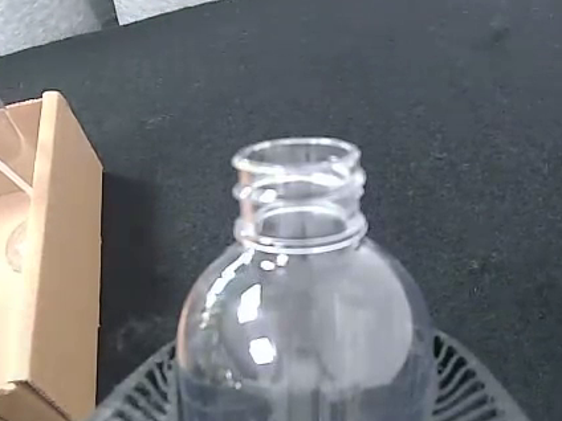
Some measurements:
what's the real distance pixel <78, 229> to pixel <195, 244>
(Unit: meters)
About 0.048 m.
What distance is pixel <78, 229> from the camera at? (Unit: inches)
About 10.1 in.
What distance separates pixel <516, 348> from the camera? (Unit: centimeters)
About 20.6 cm.
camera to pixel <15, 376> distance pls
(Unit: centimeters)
About 19.1 cm.
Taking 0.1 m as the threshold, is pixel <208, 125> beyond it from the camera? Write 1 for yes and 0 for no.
1
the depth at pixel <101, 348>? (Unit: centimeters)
About 24.6 cm.
